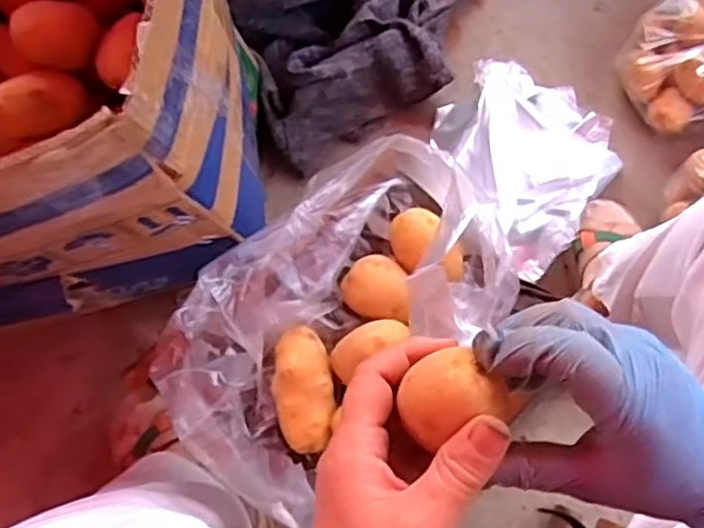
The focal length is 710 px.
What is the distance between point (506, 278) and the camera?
0.52 metres

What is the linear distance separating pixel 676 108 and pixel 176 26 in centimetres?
65.5

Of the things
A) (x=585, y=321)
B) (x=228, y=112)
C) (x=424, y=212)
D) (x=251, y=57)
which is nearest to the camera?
(x=585, y=321)

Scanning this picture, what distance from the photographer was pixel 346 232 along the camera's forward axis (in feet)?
1.97

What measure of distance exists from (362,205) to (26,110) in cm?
25.2

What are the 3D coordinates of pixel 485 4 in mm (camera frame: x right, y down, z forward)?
(189, -363, 981)

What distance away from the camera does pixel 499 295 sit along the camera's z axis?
1.700 ft

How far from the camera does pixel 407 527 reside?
266 millimetres

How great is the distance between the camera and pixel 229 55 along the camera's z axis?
531 millimetres

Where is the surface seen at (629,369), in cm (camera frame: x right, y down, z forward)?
(10.9, 4.2, 26.4)

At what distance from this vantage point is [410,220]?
59.8 centimetres

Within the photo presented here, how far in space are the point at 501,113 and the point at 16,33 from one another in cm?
48.2

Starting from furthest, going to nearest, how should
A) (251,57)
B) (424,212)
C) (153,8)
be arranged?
(251,57) > (424,212) > (153,8)

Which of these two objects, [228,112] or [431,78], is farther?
[431,78]

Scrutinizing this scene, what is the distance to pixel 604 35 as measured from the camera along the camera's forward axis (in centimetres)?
93.9

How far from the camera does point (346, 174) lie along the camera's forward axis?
0.55 m

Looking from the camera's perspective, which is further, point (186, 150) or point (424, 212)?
point (424, 212)

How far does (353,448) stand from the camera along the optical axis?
0.958ft

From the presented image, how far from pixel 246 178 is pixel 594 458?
38.8cm

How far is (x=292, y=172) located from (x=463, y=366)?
2.367 feet

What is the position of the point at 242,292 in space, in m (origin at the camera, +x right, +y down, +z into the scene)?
(-0.073, 0.021, 0.523)

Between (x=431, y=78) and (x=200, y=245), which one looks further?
(x=431, y=78)

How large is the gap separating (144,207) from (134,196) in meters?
0.01
